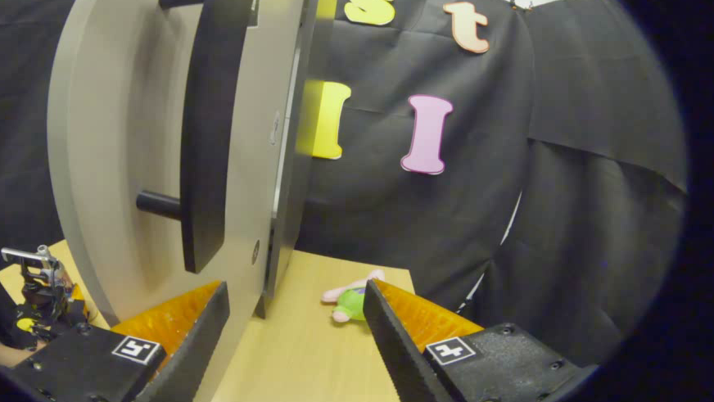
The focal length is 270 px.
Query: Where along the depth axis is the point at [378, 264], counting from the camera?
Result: ~38.9 in
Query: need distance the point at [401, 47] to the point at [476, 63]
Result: ~11.0 in
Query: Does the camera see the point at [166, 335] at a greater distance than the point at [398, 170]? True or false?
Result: false
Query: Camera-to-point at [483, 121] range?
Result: ~31.6 in
